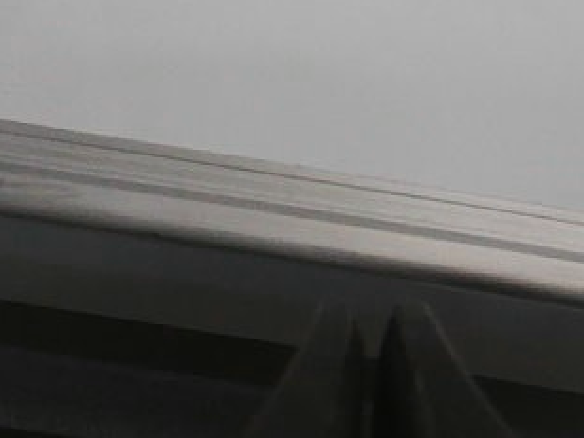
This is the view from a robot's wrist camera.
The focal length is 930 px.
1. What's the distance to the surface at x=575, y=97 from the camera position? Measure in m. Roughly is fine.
It's about 0.21 metres away.
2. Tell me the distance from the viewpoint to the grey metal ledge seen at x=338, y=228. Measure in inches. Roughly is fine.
About 8 inches from the camera.
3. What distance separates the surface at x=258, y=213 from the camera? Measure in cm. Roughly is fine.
It's about 20 centimetres away.
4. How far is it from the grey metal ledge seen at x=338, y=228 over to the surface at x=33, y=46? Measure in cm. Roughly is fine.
It's about 8 centimetres.
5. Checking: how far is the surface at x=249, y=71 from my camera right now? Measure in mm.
213 millimetres or so.
